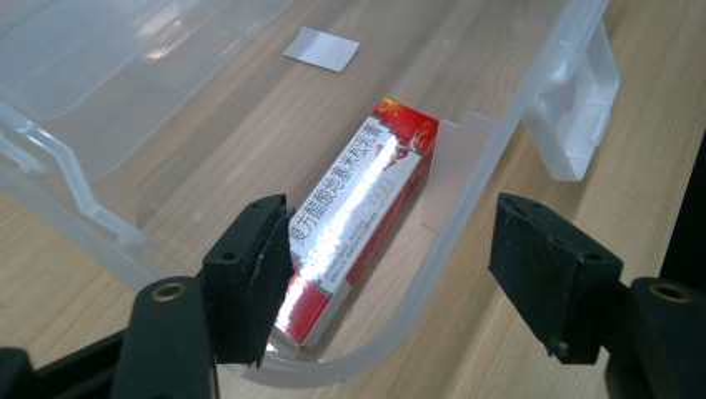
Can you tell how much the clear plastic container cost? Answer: No, I can't tell its price
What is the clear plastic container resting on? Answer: The clear plastic container is resting on a wood-grain surface.
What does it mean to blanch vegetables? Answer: Boil them briefly, then cool them quickly
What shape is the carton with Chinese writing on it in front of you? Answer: A long rectangular box
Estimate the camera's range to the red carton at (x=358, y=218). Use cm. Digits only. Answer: 19
